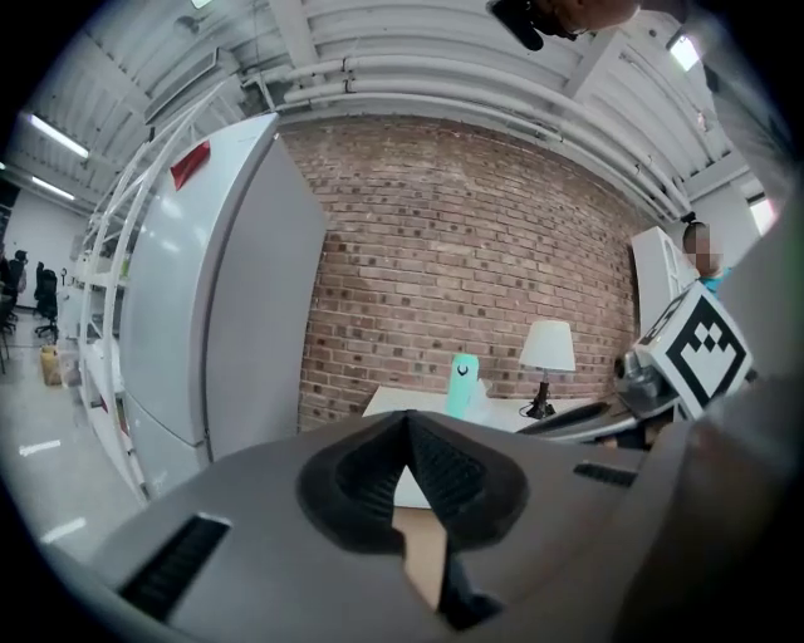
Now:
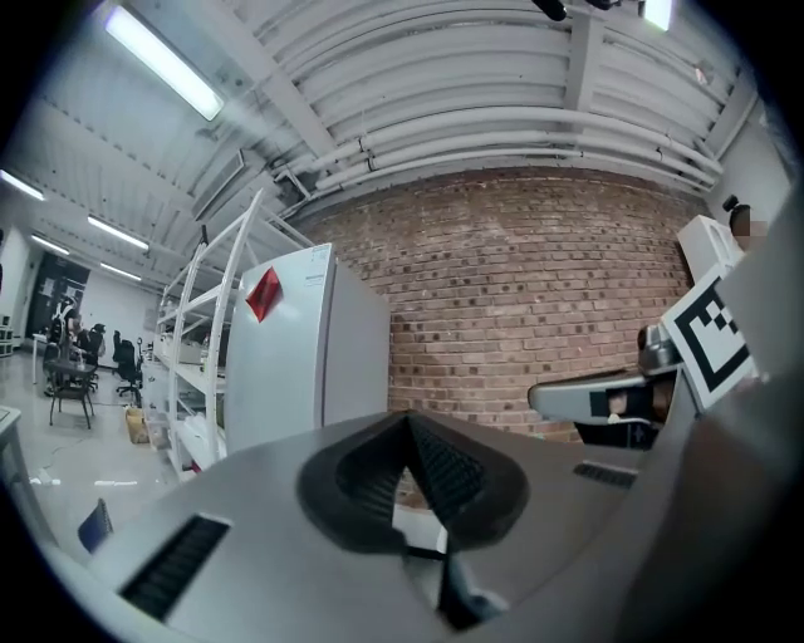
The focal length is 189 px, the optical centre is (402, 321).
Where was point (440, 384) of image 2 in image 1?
[368, 312]
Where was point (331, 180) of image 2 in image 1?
[301, 93]
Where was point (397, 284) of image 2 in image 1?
[342, 203]
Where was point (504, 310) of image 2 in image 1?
[448, 248]
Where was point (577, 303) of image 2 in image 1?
[521, 259]
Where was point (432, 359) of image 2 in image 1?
[364, 284]
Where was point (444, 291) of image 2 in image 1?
[389, 218]
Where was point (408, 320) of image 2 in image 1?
[346, 241]
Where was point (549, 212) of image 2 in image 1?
[514, 176]
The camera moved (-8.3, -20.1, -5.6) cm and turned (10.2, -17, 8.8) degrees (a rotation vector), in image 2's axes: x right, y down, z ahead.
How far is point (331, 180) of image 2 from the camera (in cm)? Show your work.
Same point in image 1: (301, 93)
Lens distortion: too large to triangulate
Estimated depth ≈ 120.3 cm
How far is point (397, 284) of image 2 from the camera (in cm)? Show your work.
Same point in image 1: (342, 203)
Lens distortion: too large to triangulate
Estimated depth ≈ 111.3 cm
